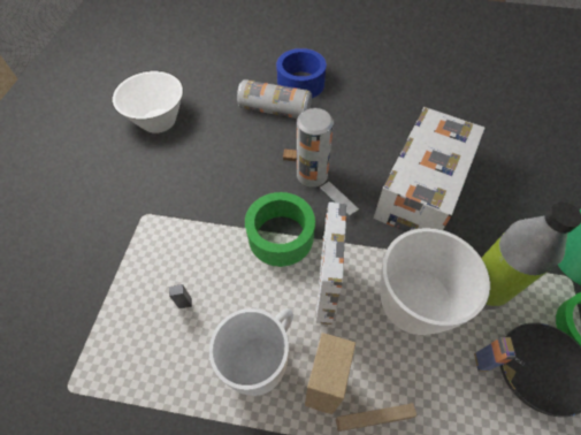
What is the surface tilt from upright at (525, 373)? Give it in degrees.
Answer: 90°
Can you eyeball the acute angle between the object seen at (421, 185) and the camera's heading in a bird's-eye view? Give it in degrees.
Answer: 29°
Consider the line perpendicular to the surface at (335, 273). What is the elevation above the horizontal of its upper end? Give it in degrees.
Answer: 90°
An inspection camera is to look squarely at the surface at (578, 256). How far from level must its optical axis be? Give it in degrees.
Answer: 6°
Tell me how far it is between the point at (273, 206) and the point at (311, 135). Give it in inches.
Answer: 5 in
